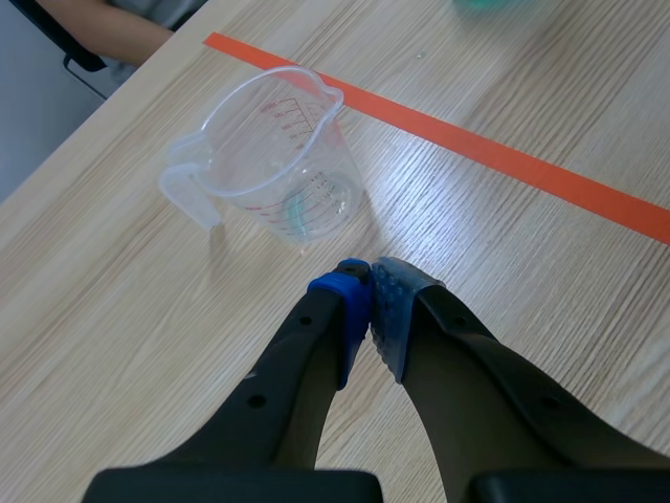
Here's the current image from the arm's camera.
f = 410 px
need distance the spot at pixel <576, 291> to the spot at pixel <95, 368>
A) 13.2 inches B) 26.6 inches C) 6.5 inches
A) 13.2 inches
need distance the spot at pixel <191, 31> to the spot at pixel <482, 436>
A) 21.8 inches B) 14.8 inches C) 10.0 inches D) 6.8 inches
A) 21.8 inches
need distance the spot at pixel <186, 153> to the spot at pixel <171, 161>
0.5 inches.
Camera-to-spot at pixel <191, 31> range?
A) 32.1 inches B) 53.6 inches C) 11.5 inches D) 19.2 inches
D) 19.2 inches
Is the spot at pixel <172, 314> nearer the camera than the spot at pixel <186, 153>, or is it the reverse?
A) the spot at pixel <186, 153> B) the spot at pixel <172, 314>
A) the spot at pixel <186, 153>
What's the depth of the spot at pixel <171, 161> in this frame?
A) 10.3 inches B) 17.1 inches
A) 10.3 inches
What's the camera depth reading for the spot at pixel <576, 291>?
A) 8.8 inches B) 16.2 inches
A) 8.8 inches
